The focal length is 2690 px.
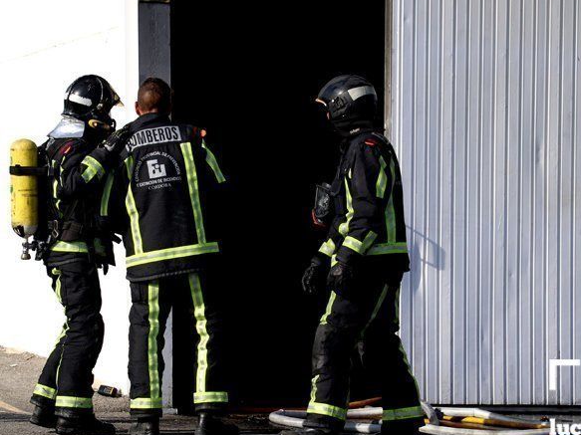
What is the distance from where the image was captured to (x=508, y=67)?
17286 mm

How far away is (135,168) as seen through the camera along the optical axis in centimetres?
1479

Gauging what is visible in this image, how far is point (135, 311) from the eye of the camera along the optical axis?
14.9 m

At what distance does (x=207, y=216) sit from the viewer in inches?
587

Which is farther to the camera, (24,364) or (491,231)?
(24,364)

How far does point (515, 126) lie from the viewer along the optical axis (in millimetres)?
17285

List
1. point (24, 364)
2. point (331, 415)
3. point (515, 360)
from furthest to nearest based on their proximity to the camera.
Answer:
point (24, 364) > point (515, 360) > point (331, 415)

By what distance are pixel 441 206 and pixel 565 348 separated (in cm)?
122

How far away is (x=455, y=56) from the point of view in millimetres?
17263

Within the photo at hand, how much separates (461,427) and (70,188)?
2.89 metres

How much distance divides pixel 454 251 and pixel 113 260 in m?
2.86

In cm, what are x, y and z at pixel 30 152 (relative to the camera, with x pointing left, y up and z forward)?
(146, 36, 1508)

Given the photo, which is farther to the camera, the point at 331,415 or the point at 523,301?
the point at 523,301

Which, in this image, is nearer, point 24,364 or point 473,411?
point 473,411

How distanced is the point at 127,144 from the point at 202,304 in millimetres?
977

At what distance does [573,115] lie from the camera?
17.3 metres

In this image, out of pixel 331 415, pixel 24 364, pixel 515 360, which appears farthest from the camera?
pixel 24 364

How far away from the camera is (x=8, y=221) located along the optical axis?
2166cm

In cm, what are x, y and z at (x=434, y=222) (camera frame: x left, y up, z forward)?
(-92, -3, 1730)

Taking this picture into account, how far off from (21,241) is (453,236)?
5038 mm

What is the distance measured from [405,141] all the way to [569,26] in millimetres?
1306

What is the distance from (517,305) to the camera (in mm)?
17329

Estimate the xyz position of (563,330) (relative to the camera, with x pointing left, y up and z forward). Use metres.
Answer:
(-1.76, -0.73, 17.35)
